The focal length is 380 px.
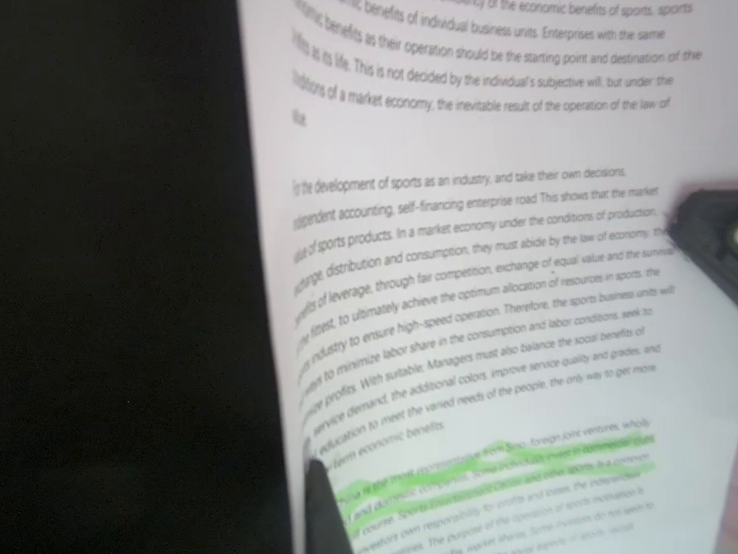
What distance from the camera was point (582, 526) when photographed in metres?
0.165

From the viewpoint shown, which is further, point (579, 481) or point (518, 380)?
point (579, 481)

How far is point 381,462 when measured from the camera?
0.122 metres

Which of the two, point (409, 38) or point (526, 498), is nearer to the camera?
point (409, 38)

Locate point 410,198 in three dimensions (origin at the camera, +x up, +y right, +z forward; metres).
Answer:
(0.021, 0.010, 0.107)

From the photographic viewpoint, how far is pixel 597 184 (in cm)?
13.2

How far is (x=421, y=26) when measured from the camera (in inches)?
3.87

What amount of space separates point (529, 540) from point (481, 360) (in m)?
0.076

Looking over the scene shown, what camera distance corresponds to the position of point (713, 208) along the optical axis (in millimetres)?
140

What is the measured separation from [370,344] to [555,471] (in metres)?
0.092

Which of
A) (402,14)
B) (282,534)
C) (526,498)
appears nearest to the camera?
(282,534)

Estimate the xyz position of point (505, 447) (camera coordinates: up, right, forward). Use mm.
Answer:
(-55, 45, 142)

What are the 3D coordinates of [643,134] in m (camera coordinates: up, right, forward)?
(0.042, 0.084, 0.134)

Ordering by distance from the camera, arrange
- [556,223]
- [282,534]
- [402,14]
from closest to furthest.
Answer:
1. [282,534]
2. [402,14]
3. [556,223]

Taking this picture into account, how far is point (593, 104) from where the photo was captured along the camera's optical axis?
125 millimetres

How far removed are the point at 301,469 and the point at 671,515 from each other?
17.1cm

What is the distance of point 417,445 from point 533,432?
0.044 meters

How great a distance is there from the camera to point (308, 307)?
0.309ft

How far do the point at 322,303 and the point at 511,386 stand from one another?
0.076 metres

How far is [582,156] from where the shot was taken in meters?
0.128

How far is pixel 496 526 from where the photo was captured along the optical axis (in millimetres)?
149

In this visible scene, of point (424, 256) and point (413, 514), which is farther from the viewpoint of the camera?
point (413, 514)

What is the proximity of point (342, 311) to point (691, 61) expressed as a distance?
0.434 feet
